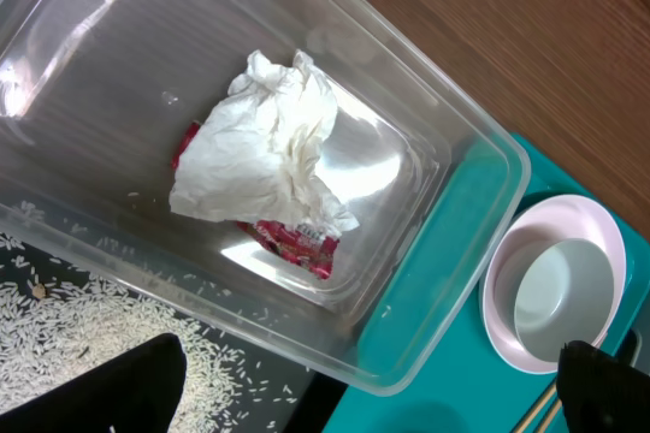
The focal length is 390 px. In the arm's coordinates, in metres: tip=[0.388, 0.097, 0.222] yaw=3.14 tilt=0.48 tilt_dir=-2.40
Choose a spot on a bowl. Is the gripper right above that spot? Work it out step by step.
Bowl: at (557, 276)
Where the gripper would land: (273, 230)
Error right in the image ≈ 0.291 m
Error up in the image ≈ -0.069 m
Image right, in the arm's axes = (cos(yaw), sin(yaw)) = (cos(3.14), sin(3.14)) = (-1.000, 0.002)
Image up, in the arm's axes = (-sin(yaw), cos(yaw)) = (-0.002, -1.000)
Move = error right × image right + error up × image up = 0.291 × (-1.000, 0.002) + (-0.069) × (-0.002, -1.000) = (-0.291, 0.070) m
Goal = tip + move = (0.388, 0.097) + (-0.291, 0.070) = (0.097, 0.167) m
Distance to move = √((-0.291)² + 0.070²) = 0.299 m
Lined up (within 0.02 m)? 0.299 ≥ 0.02, so no
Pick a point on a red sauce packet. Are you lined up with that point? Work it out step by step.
Red sauce packet: at (301, 245)
Where the gripper would land: (273, 230)
Error right in the image ≈ 0.019 m
Error up in the image ≈ -0.013 m
Image right, in the arm's axes = (cos(yaw), sin(yaw)) = (cos(3.14), sin(3.14)) = (-1.000, 0.002)
Image up, in the arm's axes = (-sin(yaw), cos(yaw)) = (-0.002, -1.000)
Move = error right × image right + error up × image up = 0.019 × (-1.000, 0.002) + (-0.013) × (-0.002, -1.000) = (-0.019, 0.013) m
Goal = tip + move = (0.388, 0.097) + (-0.019, 0.013) = (0.369, 0.110) m
Distance to move = √((-0.019)² + 0.013²) = 0.023 m
Lined up (within 0.02 m)? 0.023 ≥ 0.02, so no
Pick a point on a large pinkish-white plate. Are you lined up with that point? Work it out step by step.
Large pinkish-white plate: at (568, 217)
Where the gripper would land: (273, 230)
Error right in the image ≈ 0.296 m
Error up in the image ≈ -0.006 m (measured parallel to the ground, though from here the point appears above the landing spot)
Image right, in the arm's axes = (cos(yaw), sin(yaw)) = (cos(3.14), sin(3.14)) = (-1.000, 0.002)
Image up, in the arm's axes = (-sin(yaw), cos(yaw)) = (-0.002, -1.000)
Move = error right × image right + error up × image up = 0.296 × (-1.000, 0.002) + (-0.006) × (-0.002, -1.000) = (-0.296, 0.007) m
Goal = tip + move = (0.388, 0.097) + (-0.296, 0.007) = (0.092, 0.104) m
Distance to move = √((-0.296)² + 0.007²) = 0.296 m
Lined up (within 0.02 m)? 0.296 ≥ 0.02, so no
